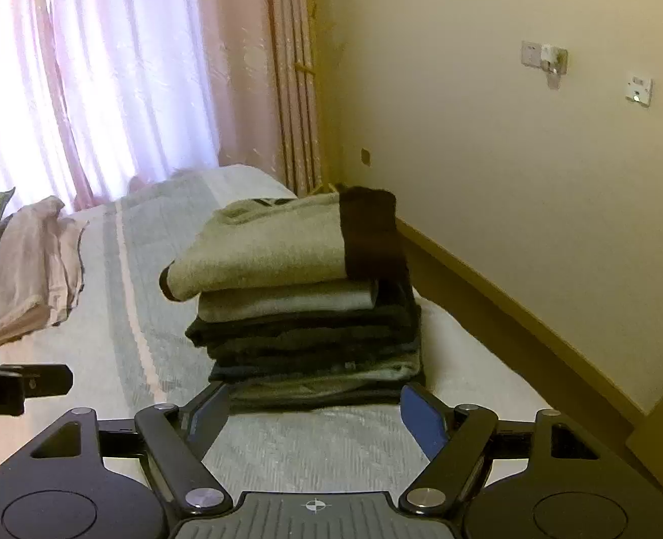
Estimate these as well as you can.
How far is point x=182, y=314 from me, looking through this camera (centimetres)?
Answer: 74.2 cm
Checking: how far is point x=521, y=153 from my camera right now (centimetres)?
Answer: 128.3 cm
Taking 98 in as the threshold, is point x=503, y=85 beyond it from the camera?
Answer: no
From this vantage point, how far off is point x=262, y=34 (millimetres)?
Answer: 1765 mm
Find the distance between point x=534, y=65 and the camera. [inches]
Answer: 41.3 in
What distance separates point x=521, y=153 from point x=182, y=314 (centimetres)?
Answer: 129.6 cm
